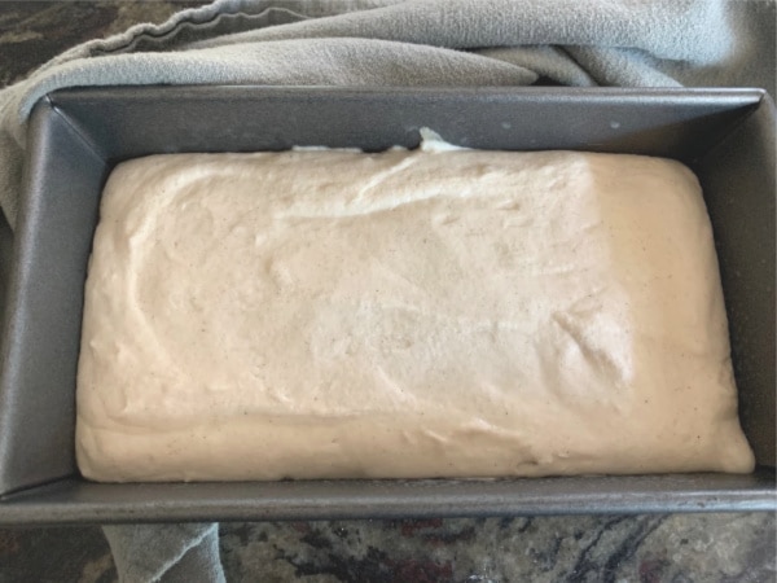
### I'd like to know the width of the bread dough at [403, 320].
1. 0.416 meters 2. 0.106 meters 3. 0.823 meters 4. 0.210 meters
2

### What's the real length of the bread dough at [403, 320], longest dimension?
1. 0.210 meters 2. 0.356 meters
1

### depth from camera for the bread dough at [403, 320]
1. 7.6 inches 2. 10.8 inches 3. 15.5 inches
3

